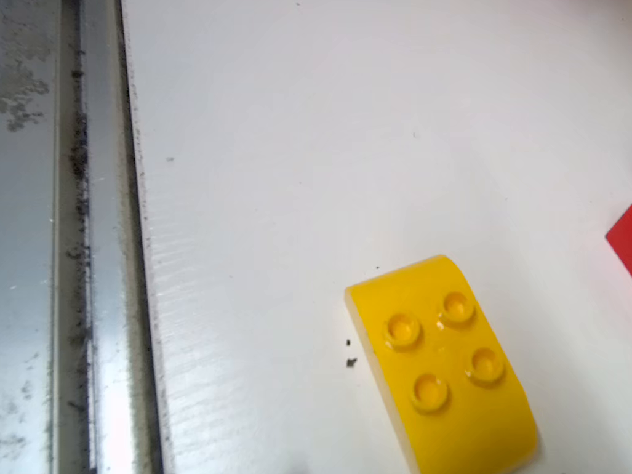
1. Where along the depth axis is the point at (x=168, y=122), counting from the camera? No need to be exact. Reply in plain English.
The range from the camera to the point at (x=168, y=122) is 18 centimetres.
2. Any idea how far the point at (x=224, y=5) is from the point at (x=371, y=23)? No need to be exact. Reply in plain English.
A string stretched from the point at (x=224, y=5) to the point at (x=371, y=23) would measure 7 centimetres.
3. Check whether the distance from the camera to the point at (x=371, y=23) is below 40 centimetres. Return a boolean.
True
